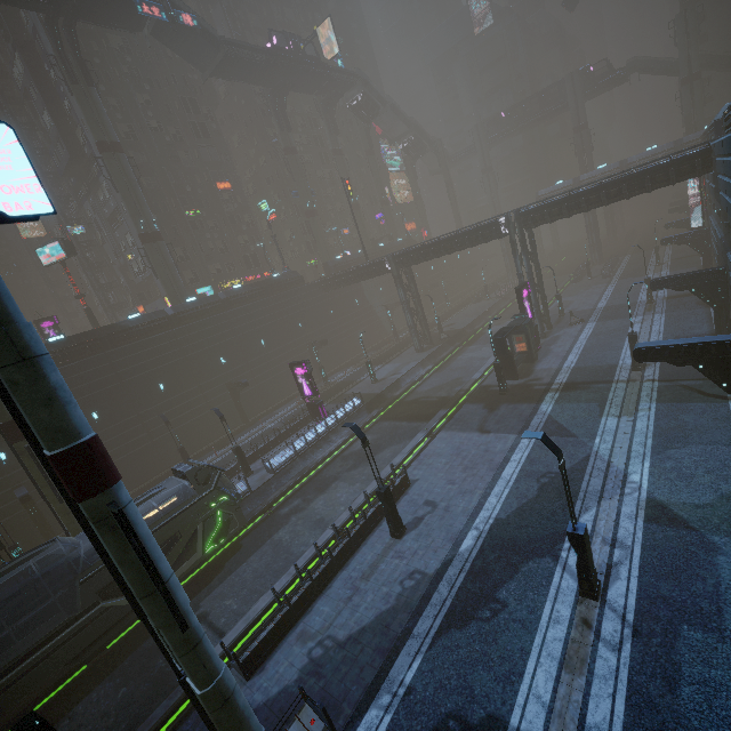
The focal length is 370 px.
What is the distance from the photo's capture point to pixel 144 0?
33.8m

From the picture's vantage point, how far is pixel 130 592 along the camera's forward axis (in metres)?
8.42

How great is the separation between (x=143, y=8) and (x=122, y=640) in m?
49.5

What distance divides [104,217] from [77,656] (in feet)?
161

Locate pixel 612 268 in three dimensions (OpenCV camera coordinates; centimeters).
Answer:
(3480, -1358, 5144)

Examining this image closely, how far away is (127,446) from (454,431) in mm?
28161

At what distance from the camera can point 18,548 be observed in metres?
23.6

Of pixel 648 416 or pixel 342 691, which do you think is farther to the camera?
pixel 648 416

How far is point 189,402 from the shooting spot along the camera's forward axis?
119 ft

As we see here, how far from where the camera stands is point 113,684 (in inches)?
602

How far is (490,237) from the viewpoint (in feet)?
112

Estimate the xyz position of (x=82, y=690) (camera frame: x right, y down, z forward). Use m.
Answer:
(-12.01, 13.80, 15.52)

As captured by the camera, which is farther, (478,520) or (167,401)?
(167,401)

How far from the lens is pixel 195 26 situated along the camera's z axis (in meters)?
37.2

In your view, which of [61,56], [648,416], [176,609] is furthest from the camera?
[61,56]

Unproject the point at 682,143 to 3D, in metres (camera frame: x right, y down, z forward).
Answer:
(41.49, -29.08, 47.84)

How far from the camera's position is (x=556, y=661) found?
10.1 m

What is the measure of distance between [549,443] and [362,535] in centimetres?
1020

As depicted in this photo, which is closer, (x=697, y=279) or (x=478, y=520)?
(x=478, y=520)

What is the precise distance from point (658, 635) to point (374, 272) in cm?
3845

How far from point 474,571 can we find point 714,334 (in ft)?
80.9

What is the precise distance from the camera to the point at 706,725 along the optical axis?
26.4 ft

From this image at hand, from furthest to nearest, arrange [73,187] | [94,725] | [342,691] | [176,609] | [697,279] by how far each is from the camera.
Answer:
[73,187], [697,279], [94,725], [342,691], [176,609]
